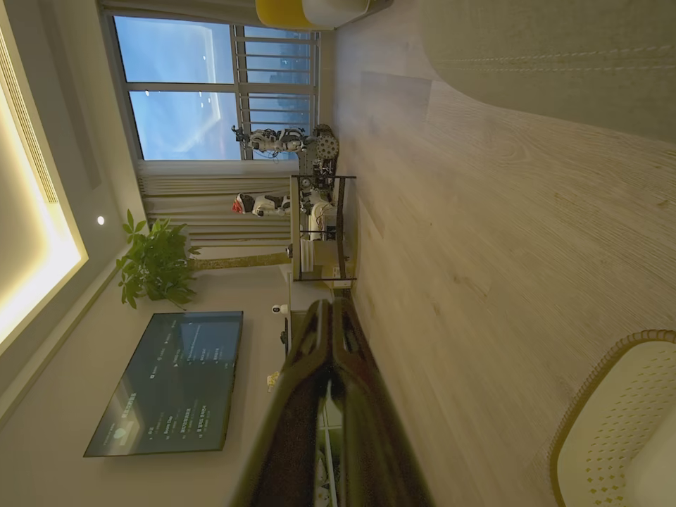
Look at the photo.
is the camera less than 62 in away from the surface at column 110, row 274 No
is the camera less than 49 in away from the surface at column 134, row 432 No
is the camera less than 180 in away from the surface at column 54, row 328 Yes
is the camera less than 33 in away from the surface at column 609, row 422 Yes
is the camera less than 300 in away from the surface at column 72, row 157 Yes
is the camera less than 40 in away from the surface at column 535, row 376 Yes
